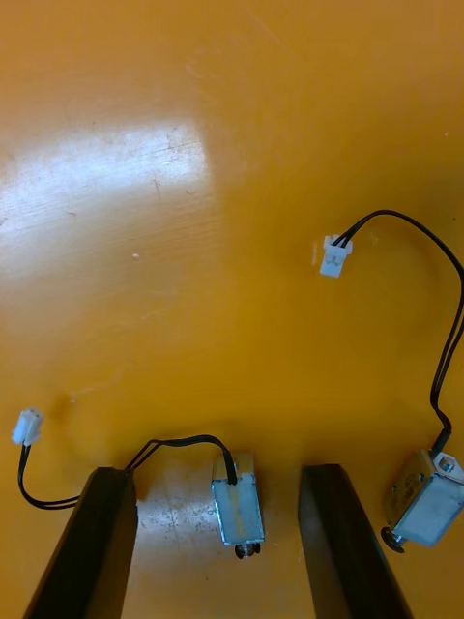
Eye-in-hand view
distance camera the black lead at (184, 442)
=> The depth is 4.1in.
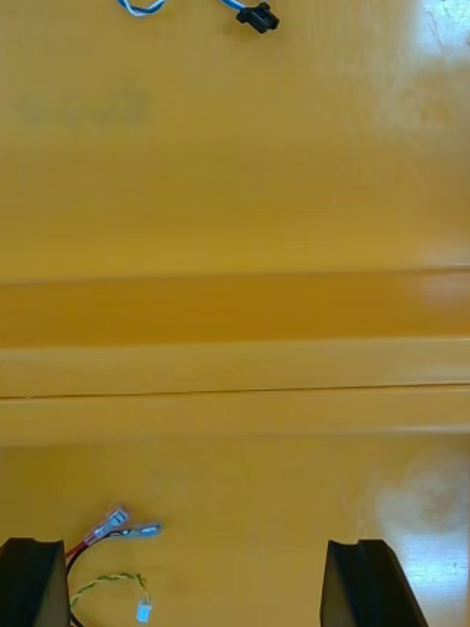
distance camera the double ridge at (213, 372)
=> The depth is 6.6in.
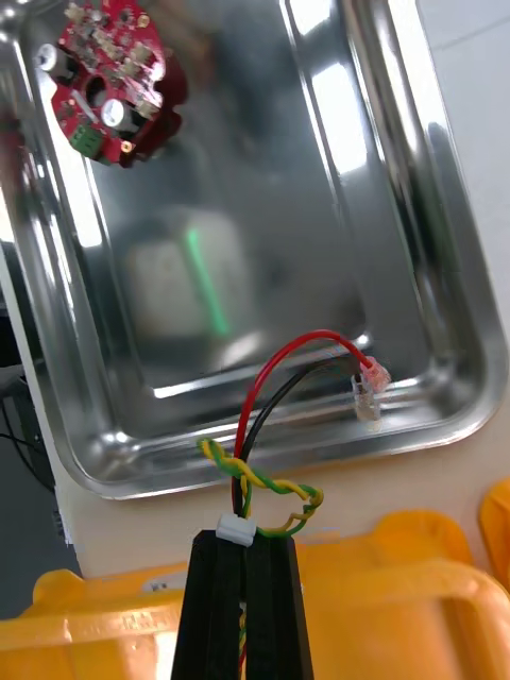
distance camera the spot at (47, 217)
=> The depth is 11.0in.
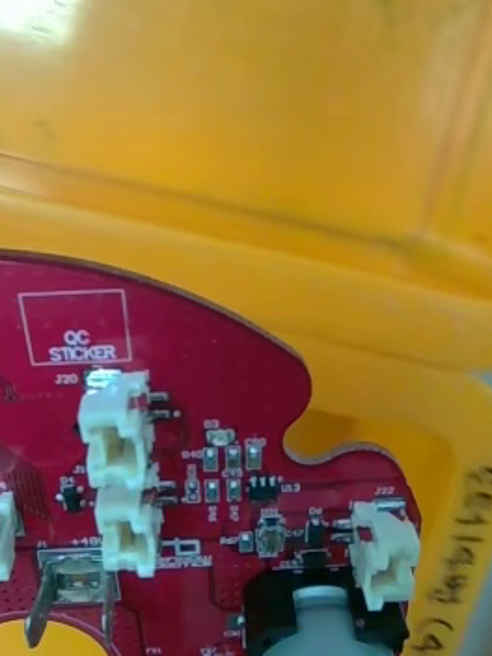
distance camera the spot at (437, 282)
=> The depth is 6.3in.
